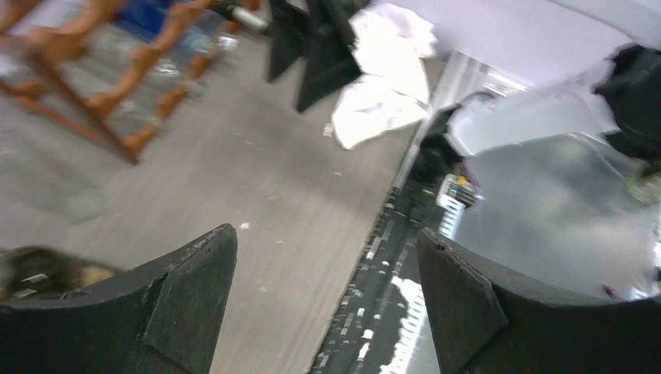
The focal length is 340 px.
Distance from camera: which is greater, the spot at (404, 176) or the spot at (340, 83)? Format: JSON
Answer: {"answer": "spot at (404, 176)"}
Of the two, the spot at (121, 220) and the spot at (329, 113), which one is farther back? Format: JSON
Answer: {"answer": "spot at (329, 113)"}
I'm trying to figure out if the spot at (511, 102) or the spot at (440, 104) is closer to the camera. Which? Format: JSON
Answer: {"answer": "spot at (511, 102)"}
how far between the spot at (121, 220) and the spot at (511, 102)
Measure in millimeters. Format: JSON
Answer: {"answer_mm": 590}
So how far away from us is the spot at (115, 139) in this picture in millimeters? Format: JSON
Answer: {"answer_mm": 490}
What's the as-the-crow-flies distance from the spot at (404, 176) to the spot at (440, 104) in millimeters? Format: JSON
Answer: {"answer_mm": 190}
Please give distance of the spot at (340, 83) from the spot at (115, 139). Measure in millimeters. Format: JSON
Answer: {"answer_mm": 353}
